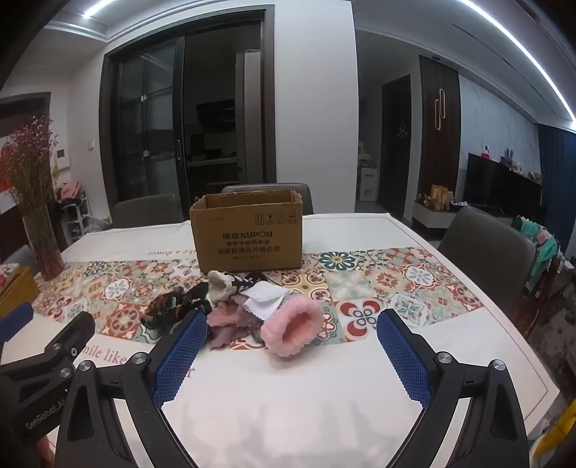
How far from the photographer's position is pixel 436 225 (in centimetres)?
214.4

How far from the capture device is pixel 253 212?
16.92 inches

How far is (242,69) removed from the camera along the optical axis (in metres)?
1.327

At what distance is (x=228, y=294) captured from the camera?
0.345 m

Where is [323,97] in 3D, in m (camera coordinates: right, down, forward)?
(0.221, -1.050, 1.275)

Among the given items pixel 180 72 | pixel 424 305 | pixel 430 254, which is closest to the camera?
pixel 424 305

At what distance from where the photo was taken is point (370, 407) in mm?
213

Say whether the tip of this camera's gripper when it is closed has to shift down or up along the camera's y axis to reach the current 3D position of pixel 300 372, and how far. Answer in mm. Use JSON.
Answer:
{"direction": "down", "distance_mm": 133}

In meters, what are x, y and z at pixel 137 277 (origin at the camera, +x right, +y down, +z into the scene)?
(-0.395, 0.075, 0.466)

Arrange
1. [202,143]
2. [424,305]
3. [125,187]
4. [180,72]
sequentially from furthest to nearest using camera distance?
[202,143] → [125,187] → [180,72] → [424,305]

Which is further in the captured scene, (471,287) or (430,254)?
(430,254)

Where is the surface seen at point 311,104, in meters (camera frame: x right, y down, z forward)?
(0.140, -0.989, 1.302)

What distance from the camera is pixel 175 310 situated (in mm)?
306

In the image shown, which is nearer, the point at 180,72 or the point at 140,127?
the point at 180,72

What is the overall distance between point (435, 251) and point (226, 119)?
363.6 centimetres

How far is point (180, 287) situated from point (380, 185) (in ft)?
12.117

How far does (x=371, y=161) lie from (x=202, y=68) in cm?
332.1

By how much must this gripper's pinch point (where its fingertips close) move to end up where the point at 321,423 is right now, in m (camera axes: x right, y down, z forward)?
(0.034, 0.171, 0.071)

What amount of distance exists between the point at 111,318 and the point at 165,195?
2.074 ft

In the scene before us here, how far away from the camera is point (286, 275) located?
0.480 meters

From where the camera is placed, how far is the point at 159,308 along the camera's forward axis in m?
0.311

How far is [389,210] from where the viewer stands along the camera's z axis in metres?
3.255

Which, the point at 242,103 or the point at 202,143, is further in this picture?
the point at 202,143

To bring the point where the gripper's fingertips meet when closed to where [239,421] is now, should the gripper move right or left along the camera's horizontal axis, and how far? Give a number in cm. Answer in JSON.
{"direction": "left", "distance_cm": 6.3}

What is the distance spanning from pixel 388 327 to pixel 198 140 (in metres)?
4.032

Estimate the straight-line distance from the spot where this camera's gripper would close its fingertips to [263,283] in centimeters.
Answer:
30.6

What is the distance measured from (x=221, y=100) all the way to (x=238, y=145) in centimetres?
211.0
